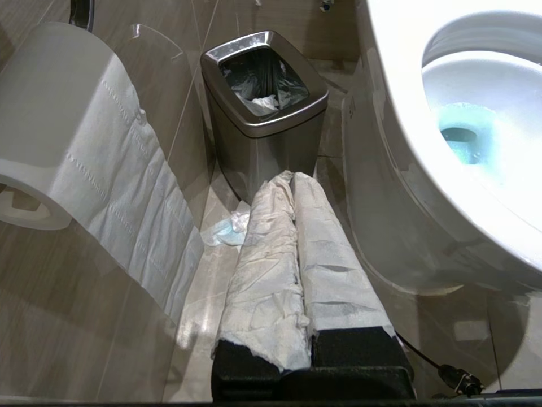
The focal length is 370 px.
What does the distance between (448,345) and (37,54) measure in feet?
2.58

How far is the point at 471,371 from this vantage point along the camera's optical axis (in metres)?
0.69

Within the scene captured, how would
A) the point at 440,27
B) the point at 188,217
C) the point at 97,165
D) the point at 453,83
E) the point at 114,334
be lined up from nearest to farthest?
the point at 97,165
the point at 188,217
the point at 114,334
the point at 440,27
the point at 453,83

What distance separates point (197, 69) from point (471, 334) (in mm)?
743

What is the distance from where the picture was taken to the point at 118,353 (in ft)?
1.58

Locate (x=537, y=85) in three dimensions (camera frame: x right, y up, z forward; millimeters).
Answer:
(429, 190, 608)

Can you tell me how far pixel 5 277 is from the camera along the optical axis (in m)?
0.27

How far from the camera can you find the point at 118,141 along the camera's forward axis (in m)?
0.23

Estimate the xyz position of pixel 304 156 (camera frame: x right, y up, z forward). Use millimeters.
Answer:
(65, 94, 733)

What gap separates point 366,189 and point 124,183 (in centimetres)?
56.9

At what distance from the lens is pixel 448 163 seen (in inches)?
16.52

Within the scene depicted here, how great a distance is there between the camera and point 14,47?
25.4 cm

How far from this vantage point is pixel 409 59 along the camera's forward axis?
1.673 feet

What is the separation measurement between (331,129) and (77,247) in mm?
766

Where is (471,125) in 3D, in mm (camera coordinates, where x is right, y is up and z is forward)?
(361, 141, 675)

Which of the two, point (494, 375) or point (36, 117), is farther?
point (494, 375)

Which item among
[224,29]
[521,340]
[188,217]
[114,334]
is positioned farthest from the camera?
[224,29]

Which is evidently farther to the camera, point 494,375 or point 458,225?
point 494,375

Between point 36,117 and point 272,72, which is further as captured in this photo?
point 272,72

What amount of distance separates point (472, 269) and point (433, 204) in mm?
103

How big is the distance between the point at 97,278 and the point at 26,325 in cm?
11.4

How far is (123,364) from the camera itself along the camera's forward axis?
49.6 cm

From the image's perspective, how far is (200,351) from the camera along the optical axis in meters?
0.71
